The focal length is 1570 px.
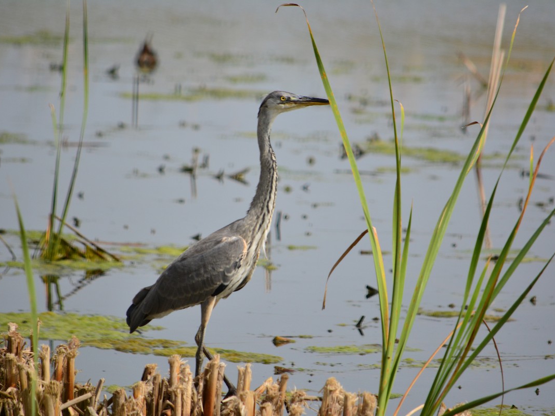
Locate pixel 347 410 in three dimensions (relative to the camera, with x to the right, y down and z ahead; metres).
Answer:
(0.31, 0.89, 6.93)

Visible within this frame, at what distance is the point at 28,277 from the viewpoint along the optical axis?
5139mm

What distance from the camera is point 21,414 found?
23.2ft

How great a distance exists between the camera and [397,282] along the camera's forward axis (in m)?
6.10

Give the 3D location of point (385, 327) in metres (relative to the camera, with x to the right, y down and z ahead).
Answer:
(0.44, 0.49, 6.39)

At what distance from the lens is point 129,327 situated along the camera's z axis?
1066 centimetres

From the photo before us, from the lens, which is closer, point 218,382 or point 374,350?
point 218,382

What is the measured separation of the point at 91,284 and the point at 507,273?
7.57 meters

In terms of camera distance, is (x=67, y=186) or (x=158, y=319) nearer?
(x=158, y=319)

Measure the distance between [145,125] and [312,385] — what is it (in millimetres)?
17119

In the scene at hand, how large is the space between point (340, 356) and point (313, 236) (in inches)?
214

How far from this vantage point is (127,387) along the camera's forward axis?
29.9ft

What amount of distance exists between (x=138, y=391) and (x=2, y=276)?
616 centimetres

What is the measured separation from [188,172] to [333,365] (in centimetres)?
1033

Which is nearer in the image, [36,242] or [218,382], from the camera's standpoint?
[218,382]

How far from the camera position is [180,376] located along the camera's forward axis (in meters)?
7.22

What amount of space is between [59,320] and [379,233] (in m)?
5.97

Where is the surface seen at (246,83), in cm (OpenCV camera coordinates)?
(-71, -284, 3581)

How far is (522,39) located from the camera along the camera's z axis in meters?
54.6

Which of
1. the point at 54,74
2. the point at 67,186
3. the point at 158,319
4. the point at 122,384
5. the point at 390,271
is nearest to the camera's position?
the point at 122,384

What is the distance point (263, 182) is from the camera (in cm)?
981

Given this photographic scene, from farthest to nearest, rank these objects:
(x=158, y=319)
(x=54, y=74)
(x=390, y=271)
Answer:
(x=54, y=74) → (x=390, y=271) → (x=158, y=319)

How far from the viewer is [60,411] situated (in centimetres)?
692
